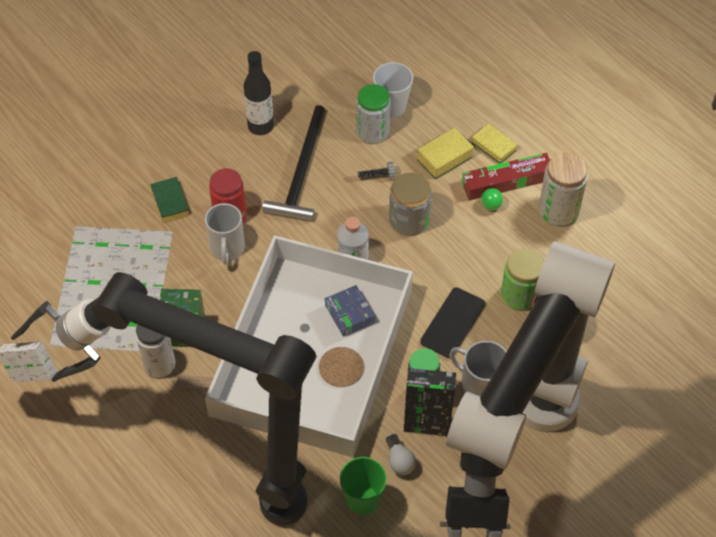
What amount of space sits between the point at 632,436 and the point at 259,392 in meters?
0.738

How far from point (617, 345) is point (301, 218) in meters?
0.722

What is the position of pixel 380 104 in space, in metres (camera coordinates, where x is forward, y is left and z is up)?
(2.966, -0.050, 0.357)

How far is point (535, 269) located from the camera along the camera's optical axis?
2743mm

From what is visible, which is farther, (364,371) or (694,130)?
(694,130)

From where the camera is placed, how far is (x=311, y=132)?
305.2cm

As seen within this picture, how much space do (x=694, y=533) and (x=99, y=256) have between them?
1333 mm

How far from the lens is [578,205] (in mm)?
2898

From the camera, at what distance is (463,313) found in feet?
9.228

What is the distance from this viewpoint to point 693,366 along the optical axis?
2755 millimetres

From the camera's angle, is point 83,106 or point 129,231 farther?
point 83,106

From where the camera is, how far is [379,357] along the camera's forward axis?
2762 millimetres

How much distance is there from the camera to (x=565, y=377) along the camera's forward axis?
2.545 metres

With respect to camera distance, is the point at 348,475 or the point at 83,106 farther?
the point at 83,106

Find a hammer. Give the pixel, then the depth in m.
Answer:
[299,175], 2.985 m

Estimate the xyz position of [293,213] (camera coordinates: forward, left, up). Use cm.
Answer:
(293.5, 14.0, 11.8)

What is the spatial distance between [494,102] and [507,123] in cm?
6.8

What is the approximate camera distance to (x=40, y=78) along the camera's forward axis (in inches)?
124.85
